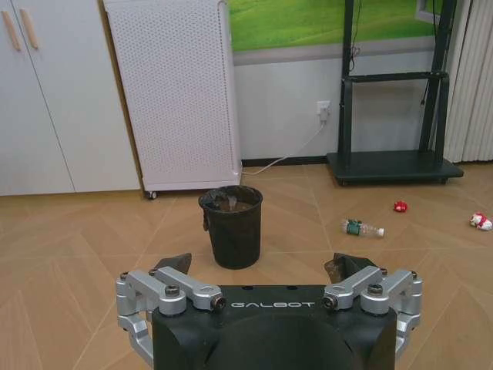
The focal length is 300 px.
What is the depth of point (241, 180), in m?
1.956
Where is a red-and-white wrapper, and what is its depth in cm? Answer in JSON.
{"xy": [481, 221], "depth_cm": 129.3}
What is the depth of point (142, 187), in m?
1.767
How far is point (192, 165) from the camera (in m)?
1.694
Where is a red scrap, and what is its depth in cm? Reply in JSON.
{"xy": [400, 206], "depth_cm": 147.6}
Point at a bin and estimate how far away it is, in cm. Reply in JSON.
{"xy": [231, 227], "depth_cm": 108.2}
